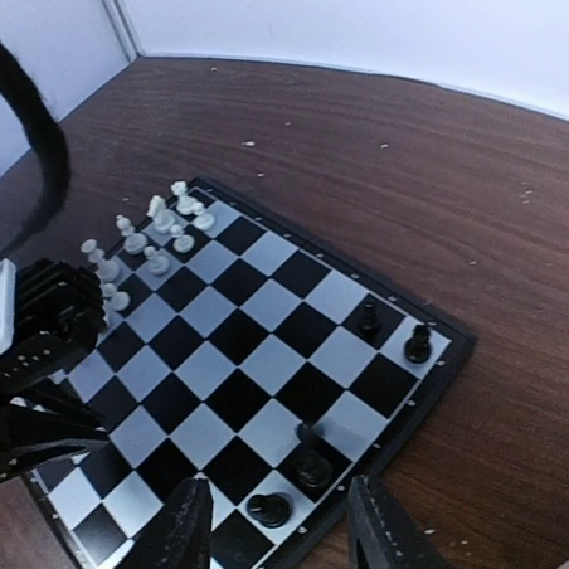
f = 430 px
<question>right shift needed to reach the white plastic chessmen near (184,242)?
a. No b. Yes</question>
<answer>a. No</answer>
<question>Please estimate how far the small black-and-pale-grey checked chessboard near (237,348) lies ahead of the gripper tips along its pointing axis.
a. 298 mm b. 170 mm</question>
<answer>b. 170 mm</answer>
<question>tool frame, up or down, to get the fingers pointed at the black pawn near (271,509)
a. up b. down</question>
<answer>b. down</answer>
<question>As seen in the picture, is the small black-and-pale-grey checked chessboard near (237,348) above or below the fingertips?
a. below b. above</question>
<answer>b. above</answer>
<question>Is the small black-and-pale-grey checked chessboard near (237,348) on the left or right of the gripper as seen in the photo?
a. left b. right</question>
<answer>a. left</answer>
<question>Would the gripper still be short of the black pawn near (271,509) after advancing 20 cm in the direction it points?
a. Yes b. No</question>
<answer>b. No</answer>
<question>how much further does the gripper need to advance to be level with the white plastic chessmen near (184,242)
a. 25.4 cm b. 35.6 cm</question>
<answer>a. 25.4 cm</answer>
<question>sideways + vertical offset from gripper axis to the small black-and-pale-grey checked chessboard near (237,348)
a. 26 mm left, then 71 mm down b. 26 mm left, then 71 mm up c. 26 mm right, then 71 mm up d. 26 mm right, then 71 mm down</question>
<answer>a. 26 mm left, then 71 mm down</answer>
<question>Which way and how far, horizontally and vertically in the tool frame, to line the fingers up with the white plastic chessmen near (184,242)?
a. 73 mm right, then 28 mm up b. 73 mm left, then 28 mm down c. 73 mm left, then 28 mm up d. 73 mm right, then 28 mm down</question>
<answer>b. 73 mm left, then 28 mm down</answer>
